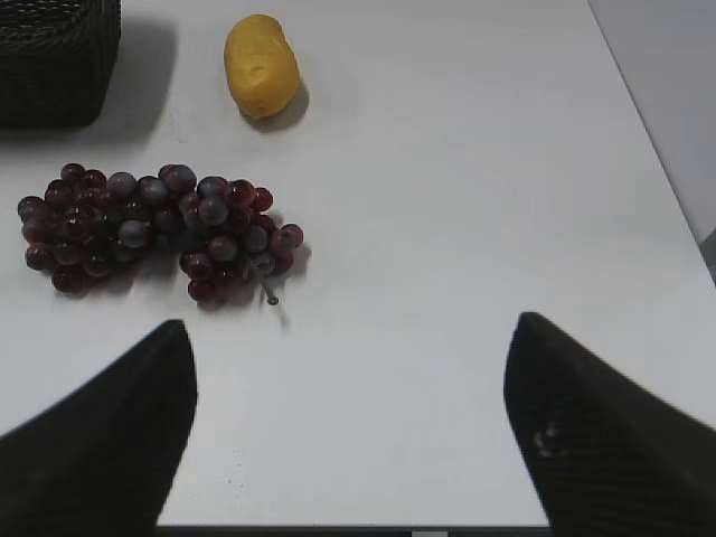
Query: Please identify which of pixel [102, 69] and pixel [605, 415] is nearest the camera.
[a] pixel [605, 415]
[b] pixel [102, 69]
Result: [a] pixel [605, 415]
Query: From where the camera sits, does pixel [168, 216] lie nearer than pixel [597, 442]?
[a] No
[b] Yes
Result: [a] No
Query: Depth to pixel [618, 507], please.
[a] 3.0 inches
[b] 5.9 inches
[c] 0.8 inches
[d] 1.5 inches
Result: [a] 3.0 inches
Query: Check whether pixel [628, 448] lies at a greater depth than pixel [665, 33].
[a] Yes
[b] No
Result: [b] No
Query: How far apart, point to point, are pixel [597, 442] and pixel [628, 448]?
Result: 0.4 inches
Query: distance from pixel [102, 69] to pixel [605, 415]?
[a] 19.3 inches
[b] 28.5 inches
[c] 62.4 inches
[d] 42.2 inches
Result: [a] 19.3 inches
